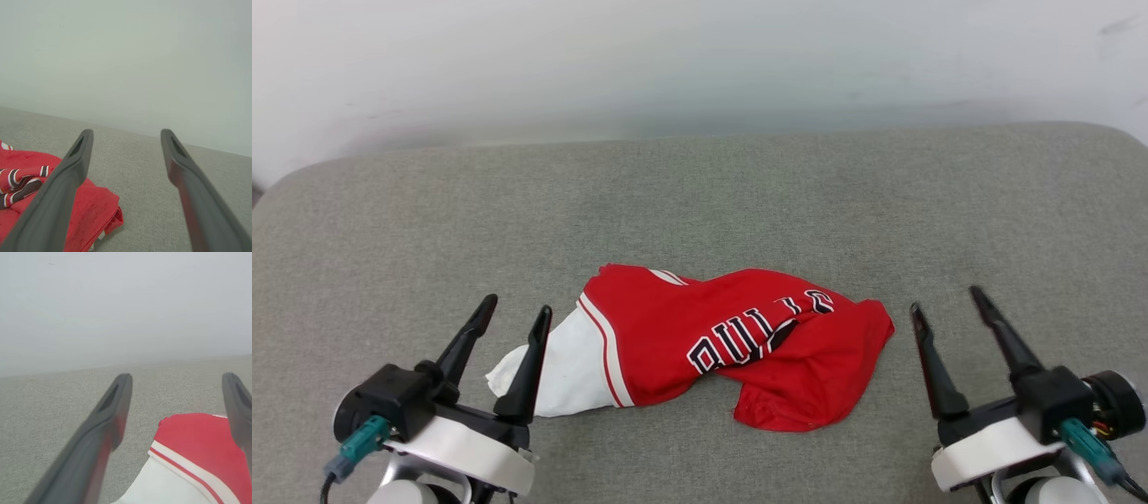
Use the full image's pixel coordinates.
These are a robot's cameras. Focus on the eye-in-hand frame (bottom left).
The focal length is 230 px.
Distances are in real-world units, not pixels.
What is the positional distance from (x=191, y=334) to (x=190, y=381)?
29.6 centimetres

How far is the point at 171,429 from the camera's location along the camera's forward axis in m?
0.268

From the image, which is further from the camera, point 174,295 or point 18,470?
point 174,295

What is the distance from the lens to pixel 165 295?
0.578 meters

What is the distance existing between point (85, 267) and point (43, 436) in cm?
38.8

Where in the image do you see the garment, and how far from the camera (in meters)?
(205,447), 0.236 meters

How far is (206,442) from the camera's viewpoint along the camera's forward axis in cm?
24.0

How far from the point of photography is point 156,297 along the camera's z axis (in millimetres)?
578

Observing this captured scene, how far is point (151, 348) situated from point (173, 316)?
0.363 ft

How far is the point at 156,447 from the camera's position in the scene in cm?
26.3

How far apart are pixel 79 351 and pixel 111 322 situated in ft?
0.376

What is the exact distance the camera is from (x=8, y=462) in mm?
284

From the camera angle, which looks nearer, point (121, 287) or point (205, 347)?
point (121, 287)

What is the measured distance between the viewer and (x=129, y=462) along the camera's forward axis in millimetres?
263

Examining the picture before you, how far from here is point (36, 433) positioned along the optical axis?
0.318 meters

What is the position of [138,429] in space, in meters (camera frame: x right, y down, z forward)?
(0.016, 0.066, 0.304)

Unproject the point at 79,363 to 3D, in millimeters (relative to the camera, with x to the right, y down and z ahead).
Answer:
(-119, -39, 658)

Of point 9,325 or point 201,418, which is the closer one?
point 201,418
